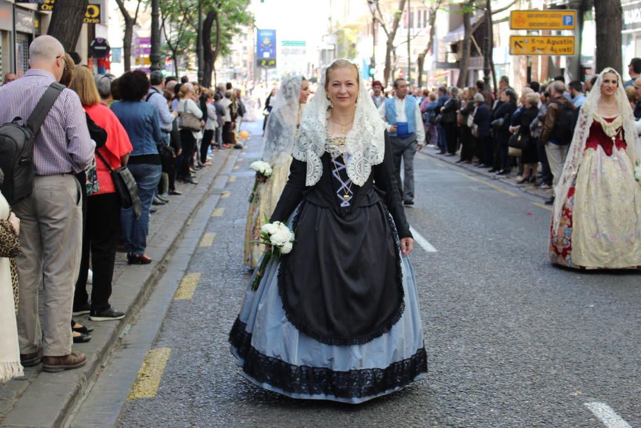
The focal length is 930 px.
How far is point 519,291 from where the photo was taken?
8086mm

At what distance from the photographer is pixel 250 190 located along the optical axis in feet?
56.0

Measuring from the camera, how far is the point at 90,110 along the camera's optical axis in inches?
262

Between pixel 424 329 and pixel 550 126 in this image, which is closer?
pixel 424 329

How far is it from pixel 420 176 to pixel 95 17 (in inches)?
378

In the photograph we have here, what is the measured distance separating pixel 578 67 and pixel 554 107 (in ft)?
64.7

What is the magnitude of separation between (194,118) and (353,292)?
11.8 meters

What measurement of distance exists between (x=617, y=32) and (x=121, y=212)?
10.1 meters

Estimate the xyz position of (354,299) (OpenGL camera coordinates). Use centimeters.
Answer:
(18, -46, -500)

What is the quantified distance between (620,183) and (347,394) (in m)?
5.07

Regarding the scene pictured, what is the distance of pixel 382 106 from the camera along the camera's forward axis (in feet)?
45.2

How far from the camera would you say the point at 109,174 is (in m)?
6.54

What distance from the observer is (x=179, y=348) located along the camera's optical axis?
6.34 metres

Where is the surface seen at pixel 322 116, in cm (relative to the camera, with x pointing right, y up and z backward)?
(1, 56, -536)

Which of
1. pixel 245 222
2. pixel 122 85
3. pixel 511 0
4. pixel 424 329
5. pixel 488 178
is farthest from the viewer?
pixel 511 0

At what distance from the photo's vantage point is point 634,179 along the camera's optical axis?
8.99m

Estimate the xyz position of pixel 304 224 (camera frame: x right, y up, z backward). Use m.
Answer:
(-0.09, -0.06, -5.16)

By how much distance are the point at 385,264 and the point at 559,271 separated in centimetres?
436

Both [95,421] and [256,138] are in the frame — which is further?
[256,138]

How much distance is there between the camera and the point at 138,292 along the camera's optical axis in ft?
25.1

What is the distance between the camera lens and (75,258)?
5.49m

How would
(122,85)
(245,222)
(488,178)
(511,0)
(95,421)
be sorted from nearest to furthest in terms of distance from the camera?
1. (95,421)
2. (122,85)
3. (245,222)
4. (488,178)
5. (511,0)

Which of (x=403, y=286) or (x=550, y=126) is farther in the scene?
(x=550, y=126)
